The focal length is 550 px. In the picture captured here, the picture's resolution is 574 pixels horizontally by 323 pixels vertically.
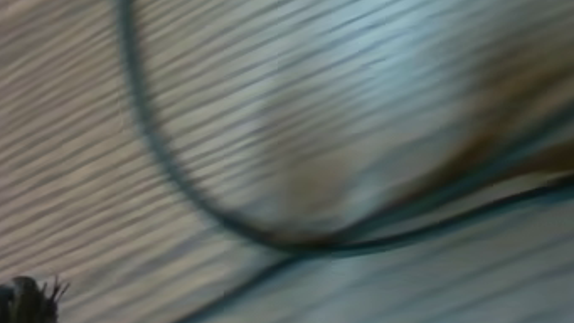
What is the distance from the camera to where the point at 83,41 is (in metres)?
0.188

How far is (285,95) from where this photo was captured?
0.560 ft

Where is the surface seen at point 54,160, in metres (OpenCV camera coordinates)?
(-0.083, -0.001, 0.202)

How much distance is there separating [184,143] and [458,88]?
9.0 centimetres

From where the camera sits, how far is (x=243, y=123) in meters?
0.177

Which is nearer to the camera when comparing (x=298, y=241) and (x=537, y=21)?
(x=537, y=21)

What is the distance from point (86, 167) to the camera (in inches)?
7.82

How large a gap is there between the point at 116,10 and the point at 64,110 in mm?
41

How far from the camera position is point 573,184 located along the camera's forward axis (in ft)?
0.494

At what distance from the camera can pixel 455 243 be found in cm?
16.5

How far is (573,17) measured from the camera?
141 mm

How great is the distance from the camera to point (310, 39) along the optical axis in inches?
6.47

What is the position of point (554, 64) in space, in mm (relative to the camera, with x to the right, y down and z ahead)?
(75, -27, 145)

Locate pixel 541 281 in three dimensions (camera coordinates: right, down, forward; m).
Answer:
(0.075, 0.035, 0.159)

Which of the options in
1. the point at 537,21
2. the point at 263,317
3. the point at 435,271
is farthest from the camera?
the point at 263,317

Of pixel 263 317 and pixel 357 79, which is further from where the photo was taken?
pixel 263 317

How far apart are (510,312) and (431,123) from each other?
0.203 ft

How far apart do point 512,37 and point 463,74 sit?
1.7 cm

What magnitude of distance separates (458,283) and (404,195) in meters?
0.031

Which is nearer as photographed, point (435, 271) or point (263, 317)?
point (435, 271)

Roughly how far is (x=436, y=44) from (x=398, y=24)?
0.013 meters

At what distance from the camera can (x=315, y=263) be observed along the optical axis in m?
0.180

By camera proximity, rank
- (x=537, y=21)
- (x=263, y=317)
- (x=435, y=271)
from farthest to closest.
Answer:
(x=263, y=317) > (x=435, y=271) > (x=537, y=21)
